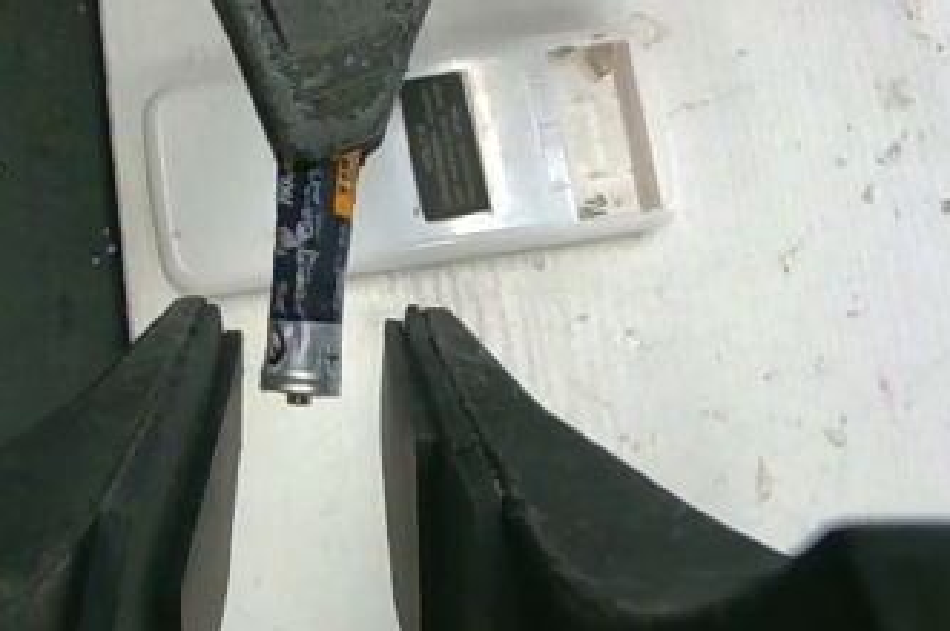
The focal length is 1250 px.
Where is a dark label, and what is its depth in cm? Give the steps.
Position in the image: (437, 124)
Edge pixels: (428, 78), (458, 215)
Apparent span = sqrt((458 - 428)^2 + (215 - 78)^2) = 140 px
Real span: about 3.6 cm
Depth = focal length * real span / apparent span = 1250 * 3.6 / 140 = 32.1 cm
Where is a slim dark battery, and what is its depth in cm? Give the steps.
Position in the image: (311, 182)
Edge pixels: (298, 403), (319, 163)
Apparent span = sqrt((319 - 298)^2 + (403 - 163)^2) = 241 px
Real span: about 2.9 cm
Depth = focal length * real span / apparent span = 1250 * 2.9 / 241 = 15.0 cm
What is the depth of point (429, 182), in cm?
31.2
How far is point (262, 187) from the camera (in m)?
0.31
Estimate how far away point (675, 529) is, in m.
0.08
